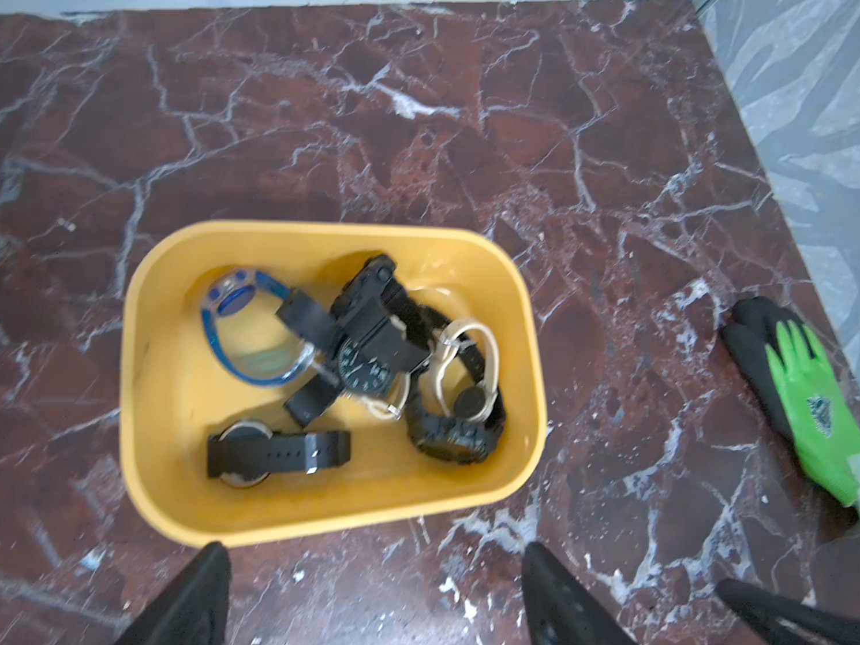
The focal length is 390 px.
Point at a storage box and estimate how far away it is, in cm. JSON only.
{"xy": [183, 400], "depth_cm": 25.6}
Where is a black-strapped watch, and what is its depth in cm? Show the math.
Position in the image: (249, 453)
Edges: (207, 453), (350, 453)
Apparent span = 350 − 207 = 143 px
Real span ≈ 9.1 cm
Distance = focal length × real span ÷ apparent span = 390 × 9.1 ÷ 143 = 24.8 cm
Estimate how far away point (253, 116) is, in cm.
31.2
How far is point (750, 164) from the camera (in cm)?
46.1
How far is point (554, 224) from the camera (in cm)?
37.0
